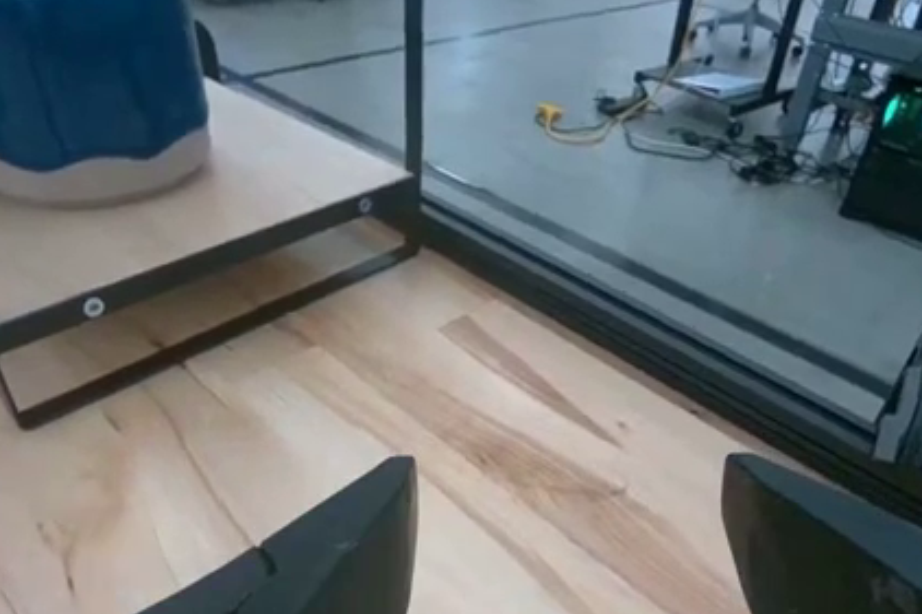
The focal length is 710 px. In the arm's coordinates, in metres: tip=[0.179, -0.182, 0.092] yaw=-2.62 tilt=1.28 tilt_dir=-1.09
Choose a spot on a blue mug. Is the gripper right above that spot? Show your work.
Blue mug: pixel (42, 51)
Spot straight below the gripper: below the image
Gap right in the image: about -0.186 m
Gap up in the image: about 0.210 m
Image right, in the arm's axes = (cos(yaw), sin(yaw)) = (cos(-2.62), sin(-2.62)) = (-0.867, -0.498)
Image up, in the arm's axes = (-sin(yaw), cos(yaw)) = (0.498, -0.867)
Move = gap right * image right + gap up * image up = -0.186 * (-0.867, -0.498) + 0.210 * (0.498, -0.867) = (0.266, -0.089) m
Goal = tip + move = (0.179, -0.182) + (0.266, -0.089) = (0.445, -0.271) m
Distance to move = sqrt(0.266^2 + (-0.089)^2) = 0.280 m
Lined up (within 0.02 m)? 0.280 >= 0.02, so no
